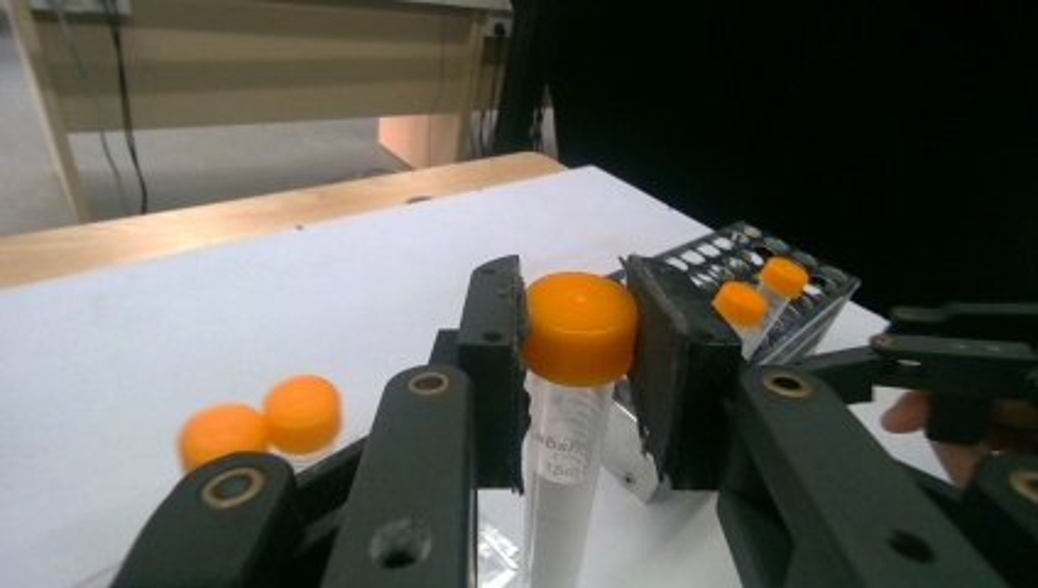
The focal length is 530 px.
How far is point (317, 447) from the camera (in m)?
0.15
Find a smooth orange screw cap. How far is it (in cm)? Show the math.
Location: (299, 405)
Endpoints: (303, 376), (303, 452)
Apparent size = 452 - 376 = 76 px
Real size ≈ 2.1 cm
Distance from the camera = focal length * real size / apparent size = 530 * 2.1 / 76 = 14.6 cm
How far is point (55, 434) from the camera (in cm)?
25.3
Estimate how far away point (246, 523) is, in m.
0.05
